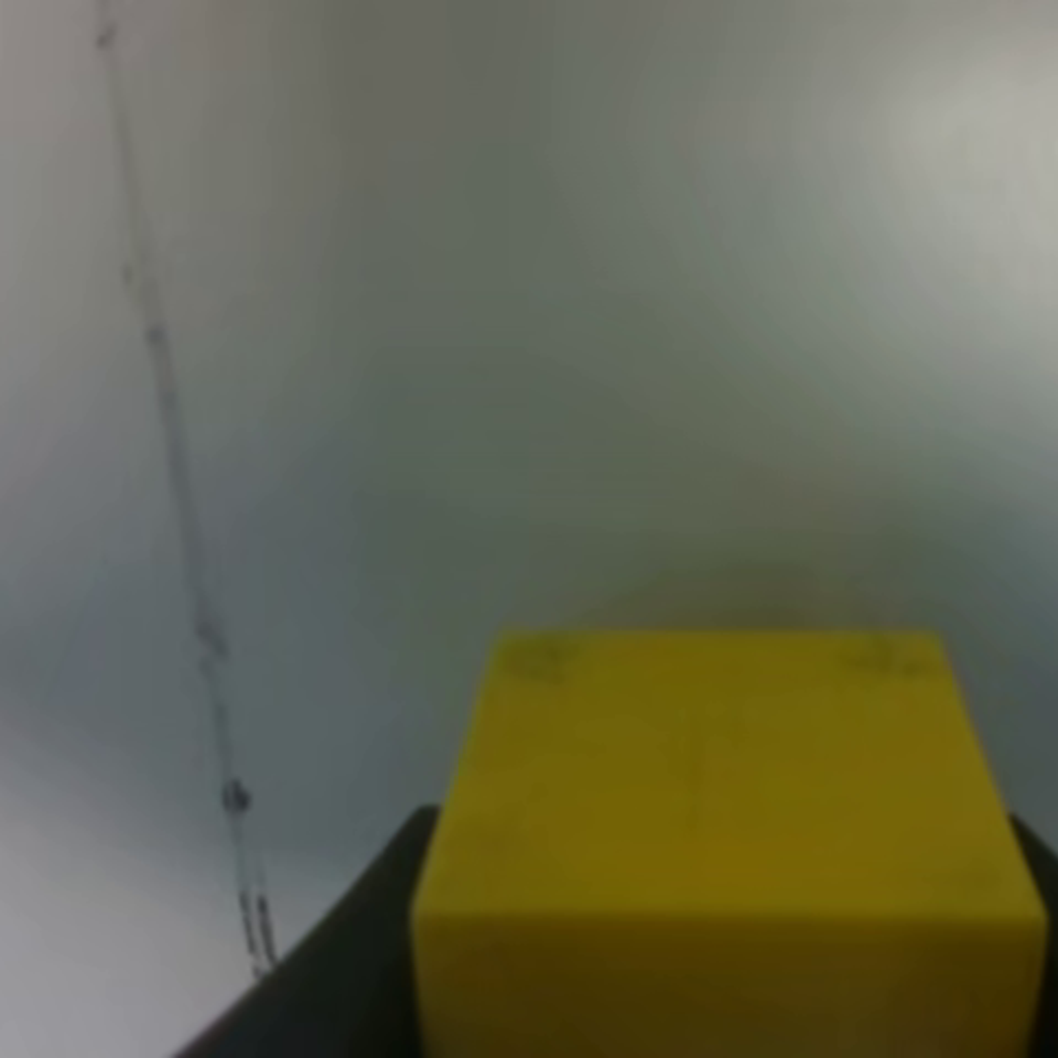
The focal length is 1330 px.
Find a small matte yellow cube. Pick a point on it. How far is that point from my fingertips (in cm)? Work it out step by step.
Where the fingertips would meet: pixel (718, 863), depth ≈ 12.4 cm
Small matte yellow cube: pixel (726, 860), depth ≈ 10.1 cm
Forward = object depth − fingertip depth = 10.1 − 12.4 = -2.3 cm
Right of the fingertips ≈ 0.0 cm
Down from the fingertips ≈ -0.6 cm
Total distance = √(forward² + right² + down²) = √((-2.3)² + 0.0² + (-0.6)²) = 2.4 cm
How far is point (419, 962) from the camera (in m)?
0.096
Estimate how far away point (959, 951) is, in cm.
9.7
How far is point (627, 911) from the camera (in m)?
0.096
